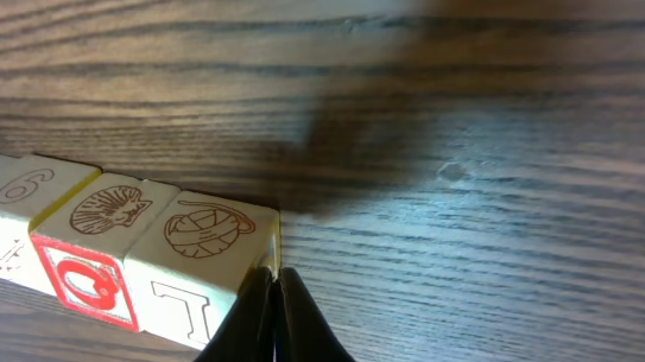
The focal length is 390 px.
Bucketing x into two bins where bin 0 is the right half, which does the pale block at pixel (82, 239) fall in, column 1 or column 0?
column 1

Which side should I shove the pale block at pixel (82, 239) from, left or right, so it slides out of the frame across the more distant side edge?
left

